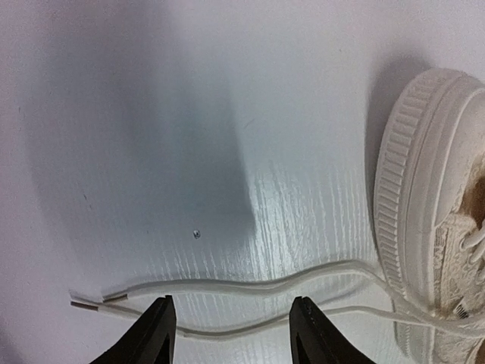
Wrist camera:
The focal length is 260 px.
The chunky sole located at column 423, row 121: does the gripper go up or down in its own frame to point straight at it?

up

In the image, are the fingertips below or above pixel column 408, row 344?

above

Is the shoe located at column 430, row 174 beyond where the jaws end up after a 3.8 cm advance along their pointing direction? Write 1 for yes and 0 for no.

0

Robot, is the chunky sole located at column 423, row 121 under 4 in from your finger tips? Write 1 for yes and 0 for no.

0

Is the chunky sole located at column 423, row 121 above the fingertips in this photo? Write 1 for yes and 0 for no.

1

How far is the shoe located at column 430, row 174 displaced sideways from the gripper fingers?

right 8.9 cm

